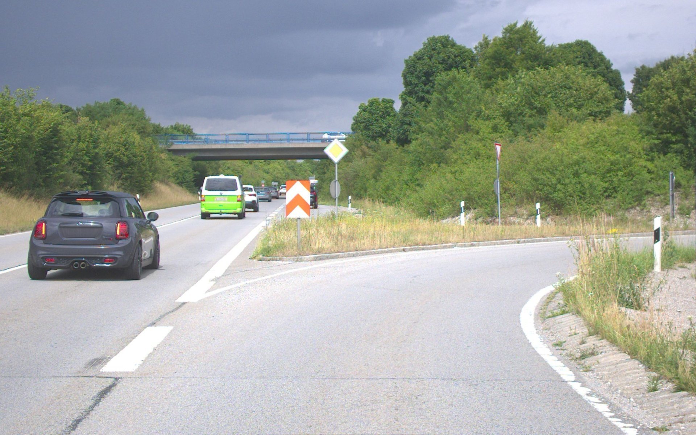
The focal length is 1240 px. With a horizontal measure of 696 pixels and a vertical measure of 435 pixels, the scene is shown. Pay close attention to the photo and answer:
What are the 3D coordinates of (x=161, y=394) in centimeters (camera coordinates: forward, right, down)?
(904, -134, 131)

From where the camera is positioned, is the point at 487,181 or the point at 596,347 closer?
the point at 596,347

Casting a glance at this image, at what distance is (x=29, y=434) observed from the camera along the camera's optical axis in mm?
7495

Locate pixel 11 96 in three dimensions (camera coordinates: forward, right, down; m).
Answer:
(61.24, -16.50, -5.72)

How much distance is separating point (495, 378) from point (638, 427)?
2.10m

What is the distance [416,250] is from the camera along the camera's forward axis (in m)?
27.5

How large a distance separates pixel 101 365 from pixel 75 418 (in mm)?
2199

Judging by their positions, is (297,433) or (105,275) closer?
(297,433)

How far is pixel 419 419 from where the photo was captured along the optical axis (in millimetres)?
8125

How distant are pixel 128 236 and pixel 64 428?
36.4 feet

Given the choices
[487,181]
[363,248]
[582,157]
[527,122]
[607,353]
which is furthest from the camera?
[527,122]

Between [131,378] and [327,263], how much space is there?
13.7m

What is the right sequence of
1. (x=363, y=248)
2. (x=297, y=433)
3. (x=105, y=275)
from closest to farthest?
(x=297, y=433) < (x=105, y=275) < (x=363, y=248)

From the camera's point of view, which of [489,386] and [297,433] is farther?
[489,386]

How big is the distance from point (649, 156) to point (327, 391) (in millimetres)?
41734

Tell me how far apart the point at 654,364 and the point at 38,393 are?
187 inches

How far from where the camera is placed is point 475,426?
7.88 metres

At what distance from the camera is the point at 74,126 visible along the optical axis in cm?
6689

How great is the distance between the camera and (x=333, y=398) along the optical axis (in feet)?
28.9

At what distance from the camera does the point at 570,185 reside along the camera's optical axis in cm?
4839

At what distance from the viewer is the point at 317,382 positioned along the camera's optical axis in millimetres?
9532

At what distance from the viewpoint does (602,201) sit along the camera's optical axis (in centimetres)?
4795

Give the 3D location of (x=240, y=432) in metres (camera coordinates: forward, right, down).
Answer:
(7.66, -0.65, 1.35)
